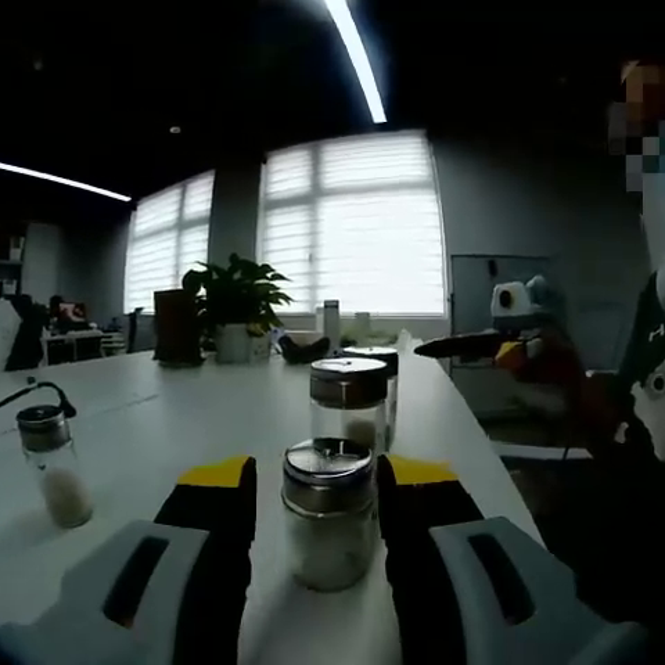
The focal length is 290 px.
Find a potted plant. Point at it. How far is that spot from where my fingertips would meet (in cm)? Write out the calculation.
Where the fingertips would meet: pixel (314, 442), depth ≈ 12.4 cm
Potted plant: pixel (237, 294), depth ≈ 93.2 cm
Forward = object depth − fingertip depth = 93.2 − 12.4 = 80.8 cm
Right of the fingertips ≈ -26.8 cm
Down from the fingertips ≈ -16.7 cm
Straight-line distance = √(forward² + right² + down²) = √(80.8² + (-26.8)² + (-16.7)²) = 86.8 cm
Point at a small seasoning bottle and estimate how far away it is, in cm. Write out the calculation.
Pixel: (348, 387)
Edge pixels: (312, 403), (384, 406)
Size in pixels = √((384 − 312)² + (406 − 403)²) = 72 px
Real size ≈ 4.9 cm
Depth = focal length × real size / size in pixels = 290 × 4.9 / 72 = 19.7 cm
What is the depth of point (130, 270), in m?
3.613
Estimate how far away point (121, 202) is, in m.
3.615
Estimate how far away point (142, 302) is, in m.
3.521
